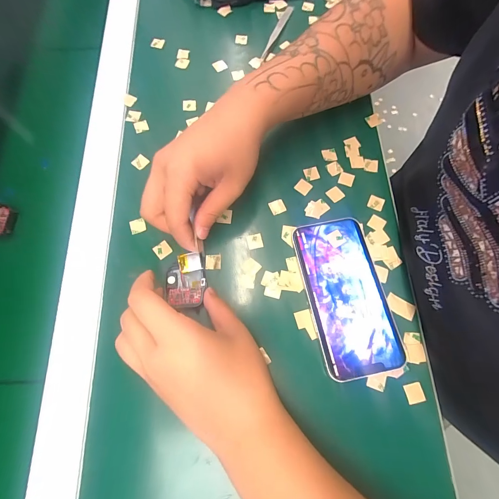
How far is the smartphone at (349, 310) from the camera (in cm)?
27.5
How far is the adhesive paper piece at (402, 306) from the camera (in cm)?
27.6
